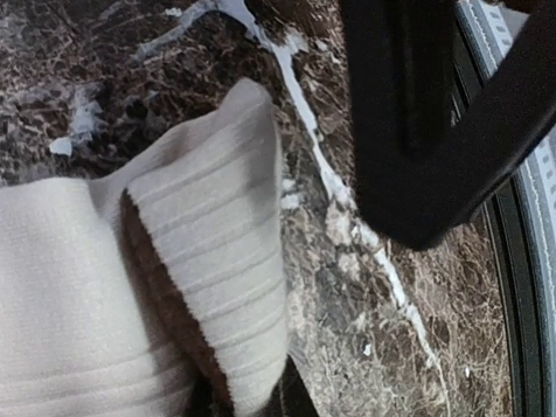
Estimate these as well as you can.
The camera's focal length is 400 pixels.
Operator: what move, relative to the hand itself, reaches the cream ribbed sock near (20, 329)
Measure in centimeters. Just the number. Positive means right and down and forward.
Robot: -5.1, -2.2, -1.1
